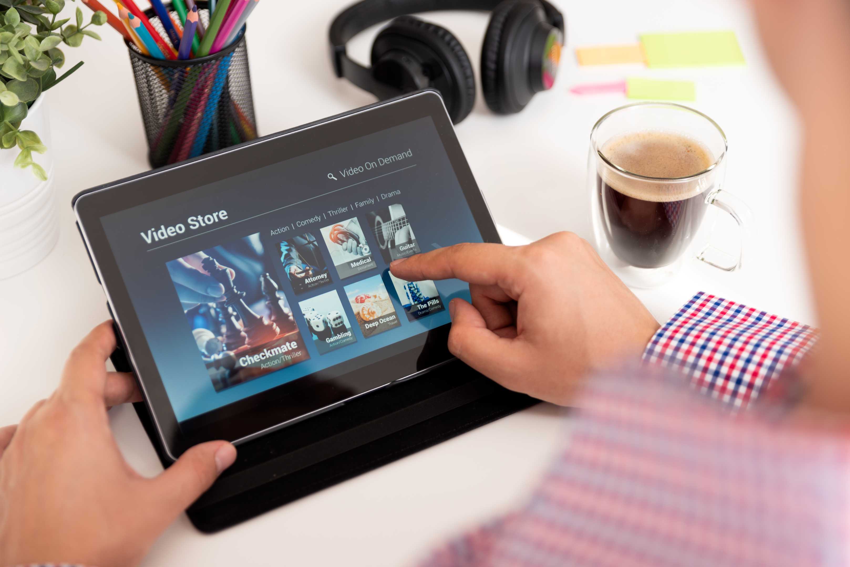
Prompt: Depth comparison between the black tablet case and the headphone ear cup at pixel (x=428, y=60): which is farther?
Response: I think the headphone ear cup.

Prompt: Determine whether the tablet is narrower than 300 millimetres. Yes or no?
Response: Yes

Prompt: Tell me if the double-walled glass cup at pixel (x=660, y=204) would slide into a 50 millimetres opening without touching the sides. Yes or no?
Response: No

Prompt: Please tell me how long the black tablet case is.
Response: It's about 206 millimetres long.

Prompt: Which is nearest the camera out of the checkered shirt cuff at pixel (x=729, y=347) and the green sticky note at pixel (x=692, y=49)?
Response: That's the checkered shirt cuff.

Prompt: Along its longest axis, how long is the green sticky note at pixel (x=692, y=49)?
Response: Approximately 81 millimetres.

